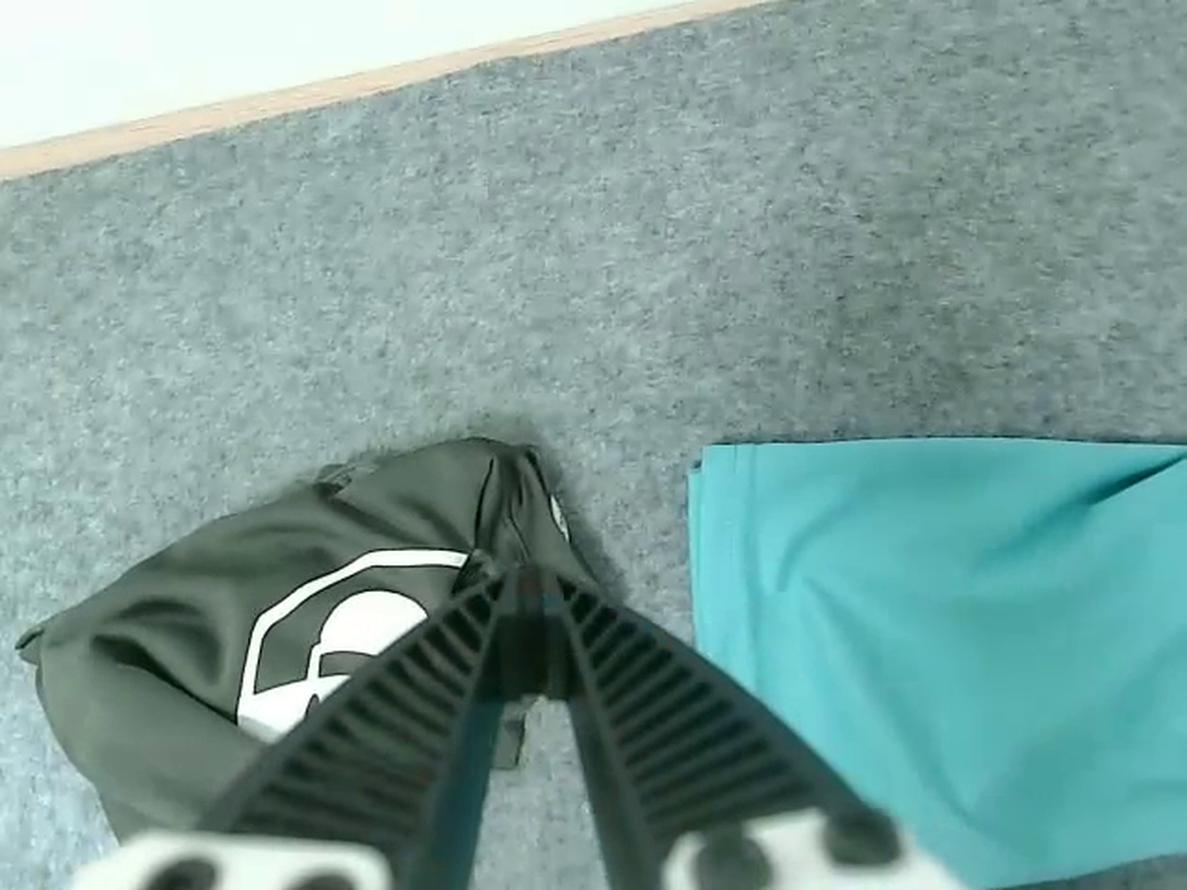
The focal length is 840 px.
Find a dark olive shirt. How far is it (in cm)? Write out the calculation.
Pixel: (223, 631)
Edge pixels: (68, 753), (541, 468)
Size in the image = √((541 − 68)² + (753 − 468)²) = 552 px
Physical size ≈ 18.0 cm
Depth = focal length × physical size ÷ size in the image = 840 × 18.0 ÷ 552 = 27.4 cm
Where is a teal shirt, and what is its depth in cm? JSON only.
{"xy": [930, 631], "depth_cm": 28.5}
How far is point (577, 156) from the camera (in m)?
0.35
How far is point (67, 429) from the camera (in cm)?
37.0
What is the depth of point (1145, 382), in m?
0.29
